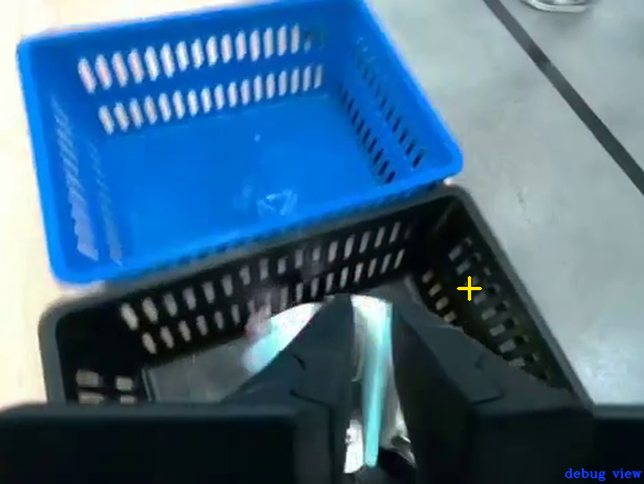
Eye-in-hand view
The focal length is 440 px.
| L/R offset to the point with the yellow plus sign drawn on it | 1.8 inches right |
